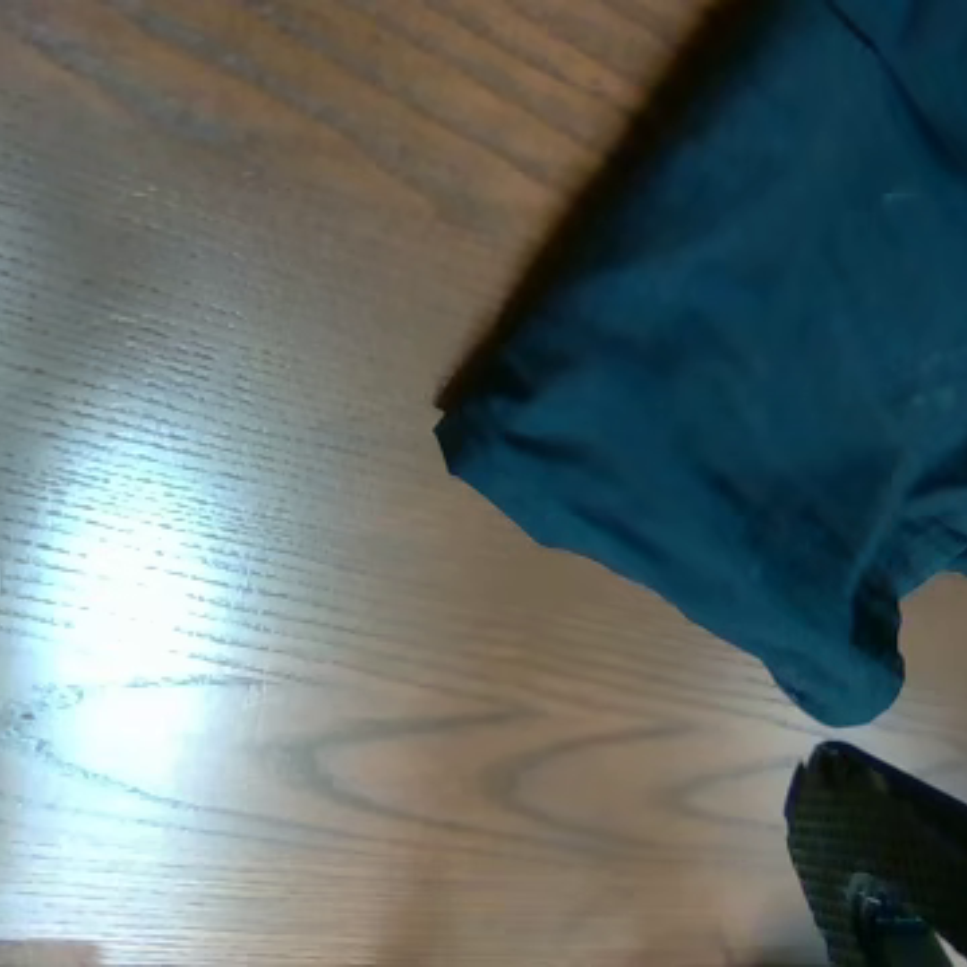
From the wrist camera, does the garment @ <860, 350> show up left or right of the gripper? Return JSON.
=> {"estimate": "right"}
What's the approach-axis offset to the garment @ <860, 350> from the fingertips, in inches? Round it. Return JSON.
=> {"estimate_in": 9}
